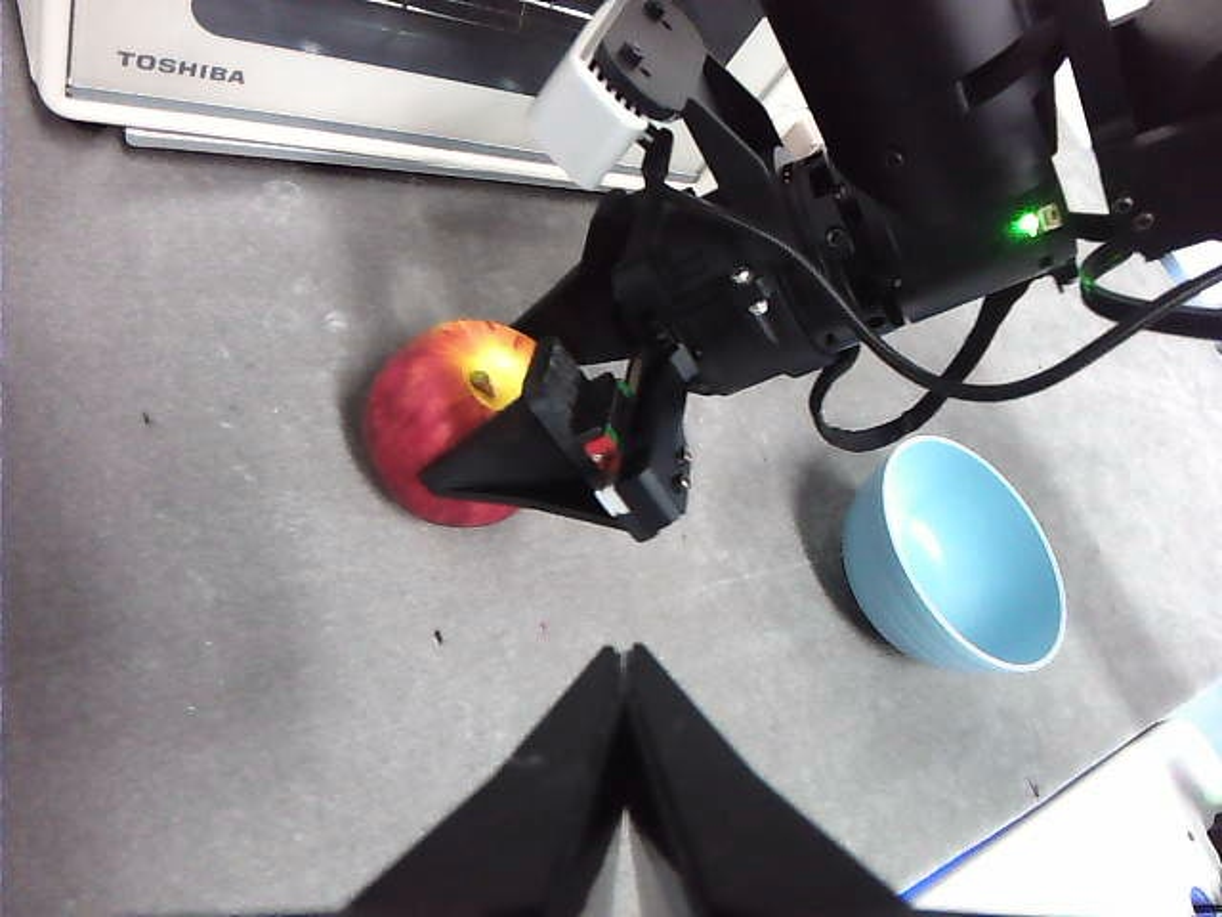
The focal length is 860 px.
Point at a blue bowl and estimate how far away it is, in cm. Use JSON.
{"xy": [951, 572], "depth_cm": 47.9}
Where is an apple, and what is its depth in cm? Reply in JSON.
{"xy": [464, 367], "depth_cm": 30.1}
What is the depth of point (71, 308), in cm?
30.5
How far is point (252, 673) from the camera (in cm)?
28.2
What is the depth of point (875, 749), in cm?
40.7
